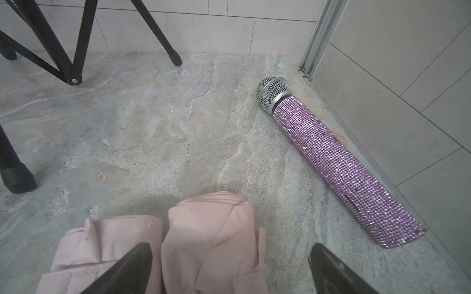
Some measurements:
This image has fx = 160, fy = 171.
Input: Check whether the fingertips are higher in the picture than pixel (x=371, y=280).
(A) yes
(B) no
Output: (A) yes
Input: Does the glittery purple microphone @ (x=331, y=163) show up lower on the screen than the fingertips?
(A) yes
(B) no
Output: (B) no
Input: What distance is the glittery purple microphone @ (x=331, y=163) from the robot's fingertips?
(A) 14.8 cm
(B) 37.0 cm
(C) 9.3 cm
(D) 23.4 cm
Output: (A) 14.8 cm
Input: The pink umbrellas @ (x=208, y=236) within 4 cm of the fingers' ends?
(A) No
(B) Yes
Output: (B) Yes
